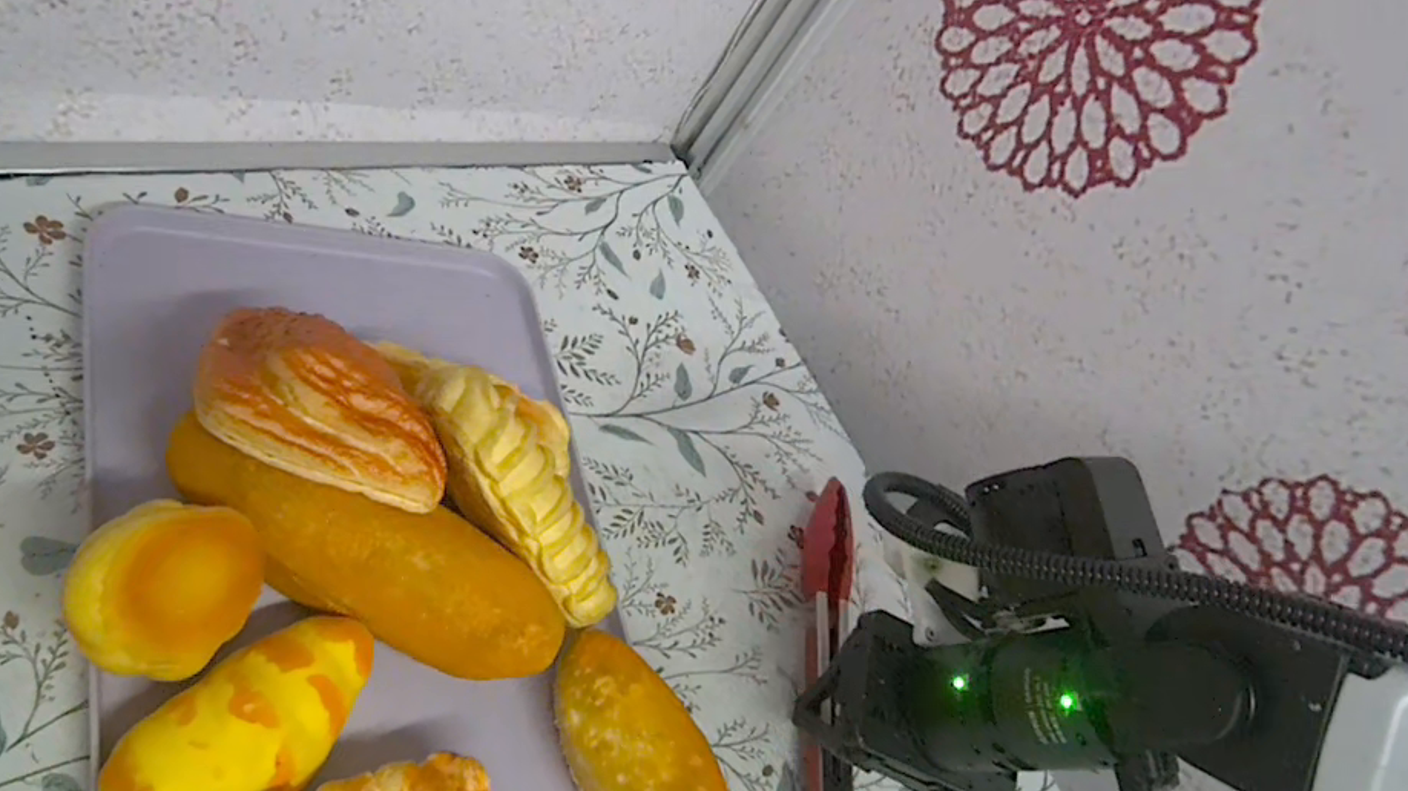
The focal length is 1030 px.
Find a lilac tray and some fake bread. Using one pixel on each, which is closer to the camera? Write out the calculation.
Lilac tray: at (181, 262), depth ≈ 57.3 cm
Fake bread: at (373, 554), depth ≈ 47.7 cm
Depths: 47.7 < 57.3
Closer: fake bread
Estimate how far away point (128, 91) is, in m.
0.616
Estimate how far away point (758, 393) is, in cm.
74.7
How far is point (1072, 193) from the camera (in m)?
0.680
